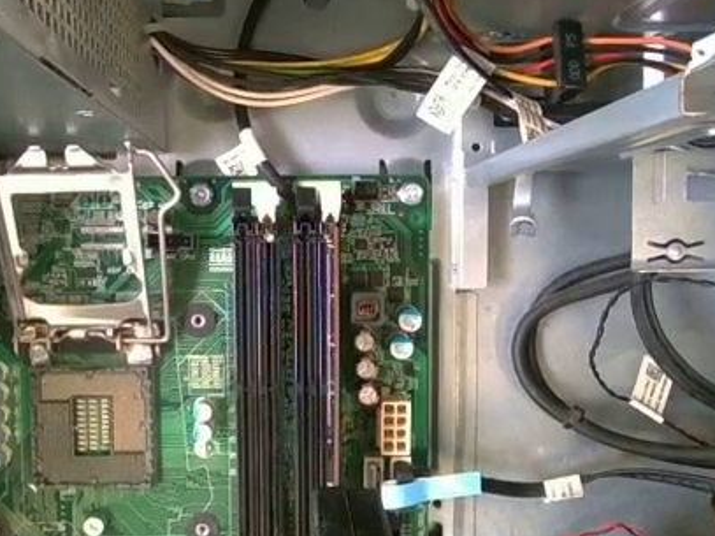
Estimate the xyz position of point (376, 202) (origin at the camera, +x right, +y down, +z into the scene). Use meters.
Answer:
(0.006, -0.022, 0.241)

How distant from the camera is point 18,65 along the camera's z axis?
122 mm

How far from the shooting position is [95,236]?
0.762 feet

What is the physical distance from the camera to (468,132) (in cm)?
24.8

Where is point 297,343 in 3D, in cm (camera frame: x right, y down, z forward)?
(-2.1, 2.6, 23.4)

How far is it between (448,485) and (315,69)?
0.147m

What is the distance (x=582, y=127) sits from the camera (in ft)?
0.496

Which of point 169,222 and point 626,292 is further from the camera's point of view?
point 626,292

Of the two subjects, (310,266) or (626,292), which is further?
(626,292)

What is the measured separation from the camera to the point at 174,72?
0.243m

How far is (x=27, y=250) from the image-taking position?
9.03 inches

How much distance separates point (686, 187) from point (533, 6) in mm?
69

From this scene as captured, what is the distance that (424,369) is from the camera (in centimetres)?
24.4

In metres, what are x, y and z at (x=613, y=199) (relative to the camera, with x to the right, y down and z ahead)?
(0.093, -0.025, 0.263)

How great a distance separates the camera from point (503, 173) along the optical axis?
0.208 metres

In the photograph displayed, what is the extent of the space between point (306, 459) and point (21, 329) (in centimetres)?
10.6

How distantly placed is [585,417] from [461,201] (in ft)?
0.311

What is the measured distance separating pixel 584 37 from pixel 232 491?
0.640 ft

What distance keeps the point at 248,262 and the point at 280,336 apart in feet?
0.089

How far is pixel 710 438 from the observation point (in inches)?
10.33
